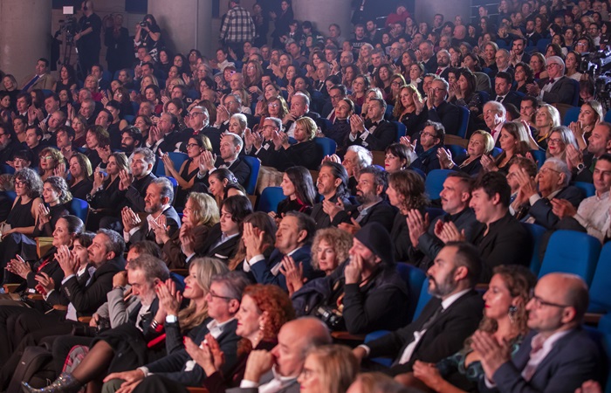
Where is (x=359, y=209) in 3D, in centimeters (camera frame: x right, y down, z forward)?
(31, 7, 512)

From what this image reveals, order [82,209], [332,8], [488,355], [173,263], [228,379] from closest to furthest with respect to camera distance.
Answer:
[488,355] < [228,379] < [173,263] < [82,209] < [332,8]

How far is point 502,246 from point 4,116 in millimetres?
7050

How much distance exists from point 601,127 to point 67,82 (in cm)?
779

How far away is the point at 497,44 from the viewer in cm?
1114

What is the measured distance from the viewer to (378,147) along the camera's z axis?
710 centimetres

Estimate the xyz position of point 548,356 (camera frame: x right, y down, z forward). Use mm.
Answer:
(781, 515, 2861)

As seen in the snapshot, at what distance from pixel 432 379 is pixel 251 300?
85 centimetres

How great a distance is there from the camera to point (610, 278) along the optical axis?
3688 mm

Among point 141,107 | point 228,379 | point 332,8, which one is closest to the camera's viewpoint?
point 228,379

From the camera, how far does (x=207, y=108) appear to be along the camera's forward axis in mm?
8430

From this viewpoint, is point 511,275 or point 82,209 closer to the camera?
point 511,275

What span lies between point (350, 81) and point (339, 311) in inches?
246

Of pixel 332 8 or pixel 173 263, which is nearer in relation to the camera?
pixel 173 263

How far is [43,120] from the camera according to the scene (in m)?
9.91

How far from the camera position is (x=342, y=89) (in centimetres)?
873

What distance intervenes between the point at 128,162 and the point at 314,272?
127 inches

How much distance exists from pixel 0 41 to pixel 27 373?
27.8ft

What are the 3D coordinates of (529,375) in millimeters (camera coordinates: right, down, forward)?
(741, 594, 2947)

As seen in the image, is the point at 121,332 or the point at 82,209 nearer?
the point at 121,332

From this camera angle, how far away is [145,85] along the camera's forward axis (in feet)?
34.8

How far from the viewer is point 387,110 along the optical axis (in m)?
8.37

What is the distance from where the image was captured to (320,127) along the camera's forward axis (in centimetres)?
789
